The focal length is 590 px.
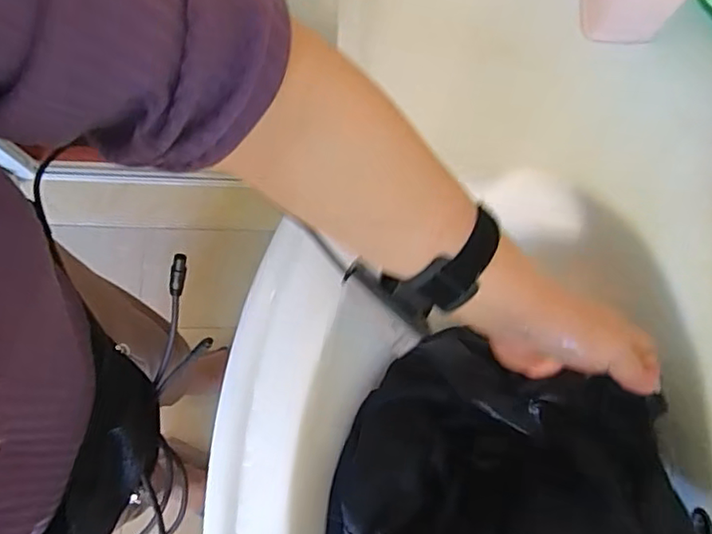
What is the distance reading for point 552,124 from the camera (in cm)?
52.8

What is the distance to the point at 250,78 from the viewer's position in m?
0.27

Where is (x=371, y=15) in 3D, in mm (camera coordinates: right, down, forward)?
(14, -222, 536)

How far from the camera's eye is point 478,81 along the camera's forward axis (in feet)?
1.73

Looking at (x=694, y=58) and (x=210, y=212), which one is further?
(x=210, y=212)

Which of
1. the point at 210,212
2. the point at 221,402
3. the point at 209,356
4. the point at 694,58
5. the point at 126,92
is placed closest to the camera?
the point at 126,92

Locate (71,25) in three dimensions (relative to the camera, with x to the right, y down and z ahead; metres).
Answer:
(-0.097, -0.082, 0.208)

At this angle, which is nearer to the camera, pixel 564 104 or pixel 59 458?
pixel 59 458

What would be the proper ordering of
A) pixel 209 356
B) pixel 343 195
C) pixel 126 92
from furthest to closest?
pixel 209 356 → pixel 343 195 → pixel 126 92

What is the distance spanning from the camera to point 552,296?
14.40 inches

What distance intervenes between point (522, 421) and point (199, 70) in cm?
33.9

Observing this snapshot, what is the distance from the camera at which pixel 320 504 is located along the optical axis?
46.1 cm

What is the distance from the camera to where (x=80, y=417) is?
41.8 centimetres

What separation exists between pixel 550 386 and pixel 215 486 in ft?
0.86

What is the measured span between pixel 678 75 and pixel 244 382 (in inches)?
17.77

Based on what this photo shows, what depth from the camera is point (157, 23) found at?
22.8 cm

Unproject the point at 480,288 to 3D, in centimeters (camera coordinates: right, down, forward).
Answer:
(7.7, 1.4, 36.3)

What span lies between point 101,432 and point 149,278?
1.08 meters

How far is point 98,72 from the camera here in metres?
0.22

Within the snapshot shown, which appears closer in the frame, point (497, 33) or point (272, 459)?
point (272, 459)

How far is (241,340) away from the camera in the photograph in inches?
17.30

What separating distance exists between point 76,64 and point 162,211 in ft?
4.23

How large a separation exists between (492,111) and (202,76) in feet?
1.12
